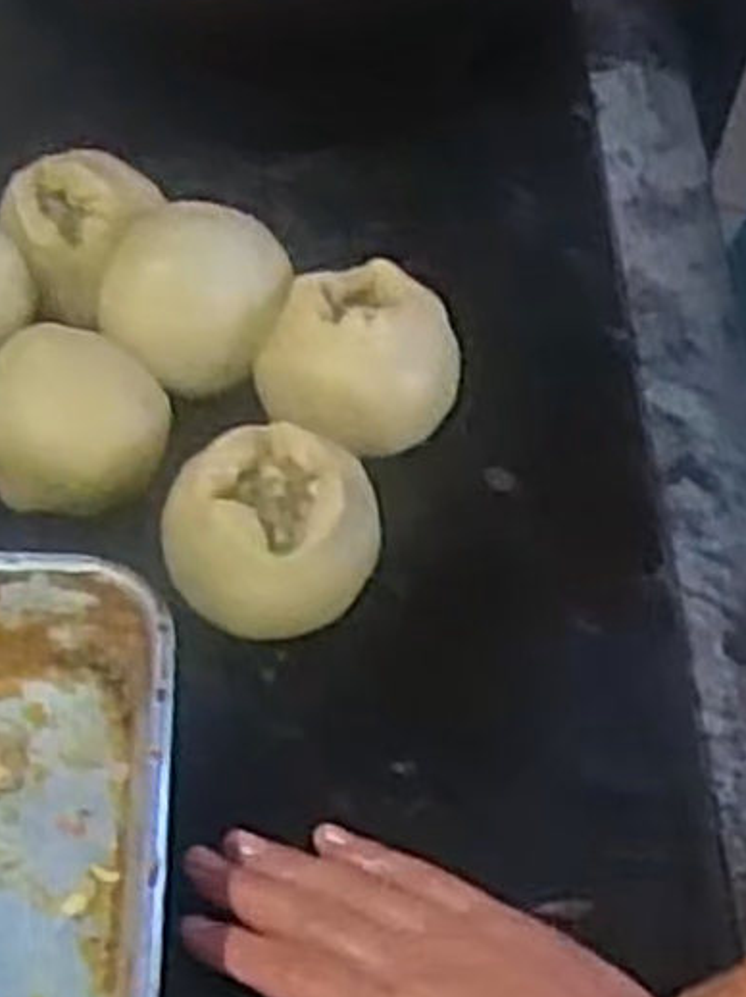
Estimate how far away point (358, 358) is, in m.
0.588
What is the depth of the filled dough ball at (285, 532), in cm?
56.6
